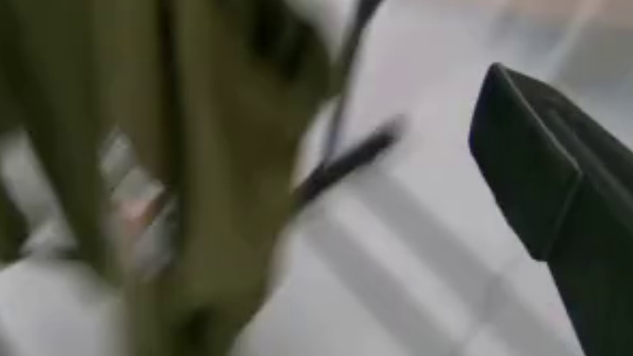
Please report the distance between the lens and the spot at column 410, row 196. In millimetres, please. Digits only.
1370

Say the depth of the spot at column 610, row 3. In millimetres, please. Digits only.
1383

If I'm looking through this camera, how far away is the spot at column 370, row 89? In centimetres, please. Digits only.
149.7

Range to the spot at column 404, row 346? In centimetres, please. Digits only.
121.7

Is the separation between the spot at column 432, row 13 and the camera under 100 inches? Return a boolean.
True

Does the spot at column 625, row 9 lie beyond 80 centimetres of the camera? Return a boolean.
True

